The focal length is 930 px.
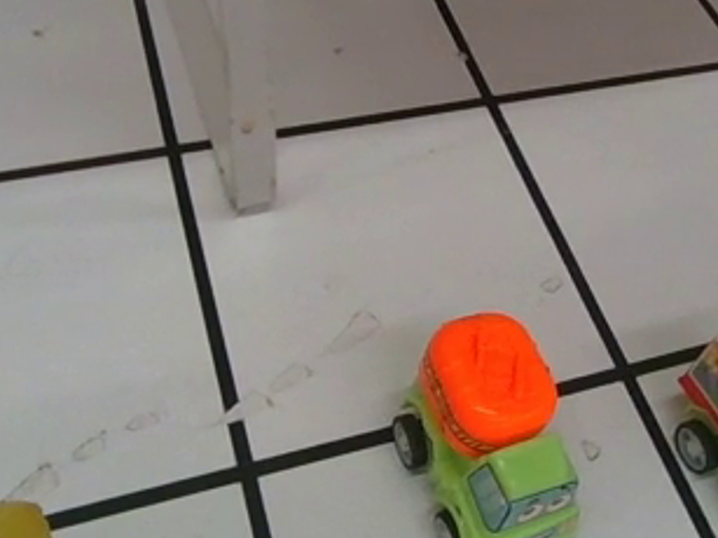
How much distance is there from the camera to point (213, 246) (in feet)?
0.831

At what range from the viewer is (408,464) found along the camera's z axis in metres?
0.219

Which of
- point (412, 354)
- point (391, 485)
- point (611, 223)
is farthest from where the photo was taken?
point (611, 223)

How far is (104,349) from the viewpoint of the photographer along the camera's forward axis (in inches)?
9.20

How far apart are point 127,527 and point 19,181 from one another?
4.11 inches

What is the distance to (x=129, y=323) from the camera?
0.239 meters

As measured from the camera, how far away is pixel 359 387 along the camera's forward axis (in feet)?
0.765

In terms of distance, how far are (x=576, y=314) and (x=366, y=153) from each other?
79 millimetres

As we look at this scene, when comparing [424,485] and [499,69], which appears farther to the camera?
[499,69]

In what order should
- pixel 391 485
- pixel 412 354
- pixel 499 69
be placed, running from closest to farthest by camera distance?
pixel 391 485 < pixel 412 354 < pixel 499 69

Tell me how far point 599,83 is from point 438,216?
0.083m

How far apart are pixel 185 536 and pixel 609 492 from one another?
9.9cm

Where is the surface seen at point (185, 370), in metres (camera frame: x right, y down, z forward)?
(-0.042, 0.025, 0.232)

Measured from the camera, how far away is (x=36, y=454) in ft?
0.715

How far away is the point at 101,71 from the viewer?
0.939 ft

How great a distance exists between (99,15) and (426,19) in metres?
0.107

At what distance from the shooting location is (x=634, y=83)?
30.3 cm

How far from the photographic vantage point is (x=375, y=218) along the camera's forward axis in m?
0.263

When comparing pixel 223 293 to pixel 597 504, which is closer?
pixel 597 504

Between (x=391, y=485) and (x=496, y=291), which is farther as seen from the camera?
(x=496, y=291)

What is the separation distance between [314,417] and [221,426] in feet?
0.073

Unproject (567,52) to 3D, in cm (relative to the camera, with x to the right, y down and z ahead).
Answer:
(7.1, -7.4, 30.9)

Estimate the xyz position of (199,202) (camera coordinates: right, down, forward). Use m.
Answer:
(-0.044, -0.019, 0.261)
